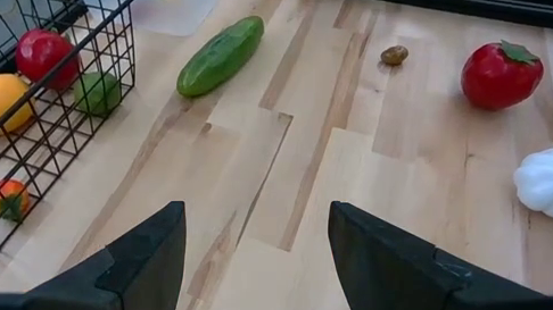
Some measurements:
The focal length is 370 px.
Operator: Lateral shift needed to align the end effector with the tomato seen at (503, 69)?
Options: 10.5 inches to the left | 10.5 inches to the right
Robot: 10.5 inches to the right
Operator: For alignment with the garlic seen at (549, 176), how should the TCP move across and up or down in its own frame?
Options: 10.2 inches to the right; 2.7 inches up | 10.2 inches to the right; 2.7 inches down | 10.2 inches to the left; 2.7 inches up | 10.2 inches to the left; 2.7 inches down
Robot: 10.2 inches to the right; 2.7 inches down
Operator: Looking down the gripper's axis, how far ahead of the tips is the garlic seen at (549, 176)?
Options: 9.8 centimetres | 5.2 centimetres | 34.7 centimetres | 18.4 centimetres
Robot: 18.4 centimetres
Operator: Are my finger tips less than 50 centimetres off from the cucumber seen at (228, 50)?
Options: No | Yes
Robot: Yes
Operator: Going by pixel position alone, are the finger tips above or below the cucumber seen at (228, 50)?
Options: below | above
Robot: below
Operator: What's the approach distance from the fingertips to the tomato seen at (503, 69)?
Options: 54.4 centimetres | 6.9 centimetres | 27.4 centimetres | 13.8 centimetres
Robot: 27.4 centimetres
